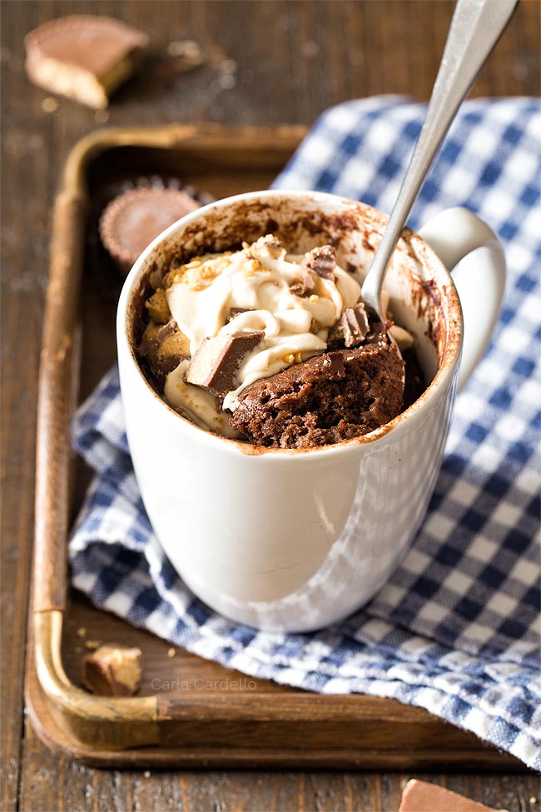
How far does the camera sit from the chocolate cake chunk in millimetres? Tell me briefly.
380 mm.
Can you estimate how wide the white ceramic mug actually is in millimetres? Tell me briefly.
About 88 mm across.
What would you say the width of the wooden serving tray is in millimetres? Tell me briefly.
175 mm or so.
Determine whether the swirl of frosting is wider than 20 mm. (Y/N)
Y.
So how far away from us is the swirl of frosting in this picture in millimetres? Tell me briefly.
Maybe 394 mm.
